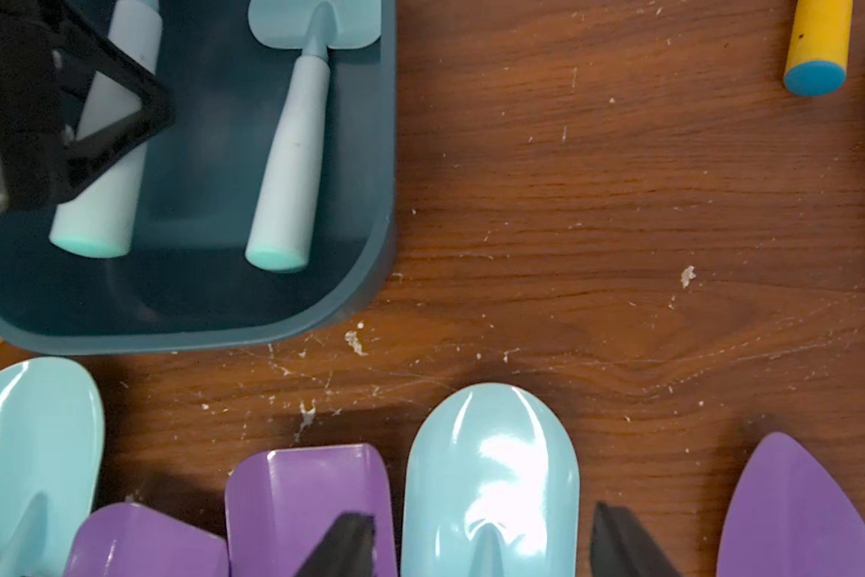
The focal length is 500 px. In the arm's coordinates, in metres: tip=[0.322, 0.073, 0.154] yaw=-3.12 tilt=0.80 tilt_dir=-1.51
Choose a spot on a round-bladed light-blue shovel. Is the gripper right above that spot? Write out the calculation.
Round-bladed light-blue shovel: at (491, 487)
Spot straight below the gripper: (485, 487)
Offset right in the picture: about 0.002 m
Offset up in the picture: about 0.001 m
Picture right, in the arm's axes = (cos(yaw), sin(yaw)) = (cos(-3.12), sin(-3.12)) = (-1.000, -0.022)
Picture up, in the arm's axes = (-sin(yaw), cos(yaw)) = (0.022, -1.000)
Move = offset right * picture right + offset up * picture up = 0.002 * (-1.000, -0.022) + 0.001 * (0.022, -1.000) = (-0.002, -0.001) m
New position = tip + move = (0.322, 0.073) + (-0.002, -0.001) = (0.320, 0.072) m
Distance to move = sqrt((-0.002)^2 + (-0.001)^2) = 0.002 m
Lined up (within 0.02 m)? 0.002 < 0.02, so yes
